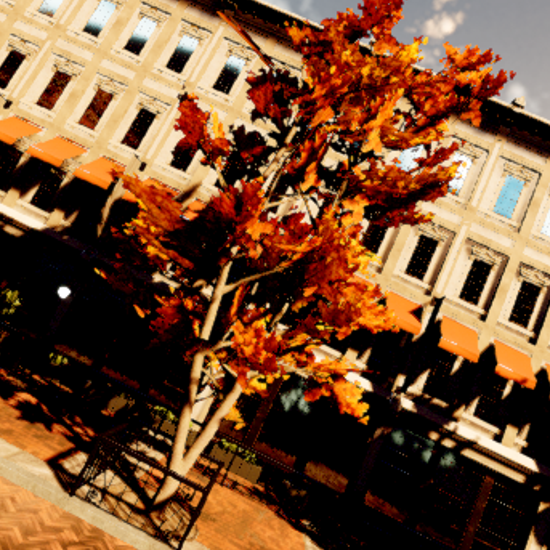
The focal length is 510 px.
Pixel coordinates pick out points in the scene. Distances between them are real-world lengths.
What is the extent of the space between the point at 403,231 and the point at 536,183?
4.69 metres

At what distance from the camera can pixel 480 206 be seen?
15.9 m

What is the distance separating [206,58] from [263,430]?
1198 cm

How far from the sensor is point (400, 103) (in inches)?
643

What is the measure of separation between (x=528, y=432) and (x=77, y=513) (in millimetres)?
12265

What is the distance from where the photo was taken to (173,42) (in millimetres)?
17075

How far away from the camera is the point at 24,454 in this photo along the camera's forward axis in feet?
31.5

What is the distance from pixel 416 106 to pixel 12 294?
1225 centimetres

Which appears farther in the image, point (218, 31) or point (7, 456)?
point (218, 31)

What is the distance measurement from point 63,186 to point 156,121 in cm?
362

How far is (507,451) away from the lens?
48.0 ft

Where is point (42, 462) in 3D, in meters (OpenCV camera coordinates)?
(-4.07, 3.25, 9.60)

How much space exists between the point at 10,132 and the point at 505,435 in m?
17.3

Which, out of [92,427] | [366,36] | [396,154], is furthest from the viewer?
[396,154]

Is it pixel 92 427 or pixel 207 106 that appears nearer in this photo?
pixel 92 427

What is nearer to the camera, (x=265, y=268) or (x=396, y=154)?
(x=265, y=268)

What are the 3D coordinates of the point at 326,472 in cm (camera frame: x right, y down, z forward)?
(151, 552, 1510)

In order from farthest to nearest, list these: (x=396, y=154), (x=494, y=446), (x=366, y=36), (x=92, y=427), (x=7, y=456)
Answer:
(x=396, y=154)
(x=494, y=446)
(x=92, y=427)
(x=366, y=36)
(x=7, y=456)

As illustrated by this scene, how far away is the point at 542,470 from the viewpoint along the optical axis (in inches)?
571

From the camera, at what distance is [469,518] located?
14757mm

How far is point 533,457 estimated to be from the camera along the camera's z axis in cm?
1492

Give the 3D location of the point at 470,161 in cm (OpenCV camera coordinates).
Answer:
(639, -375, 1612)

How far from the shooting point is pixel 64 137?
54.4ft
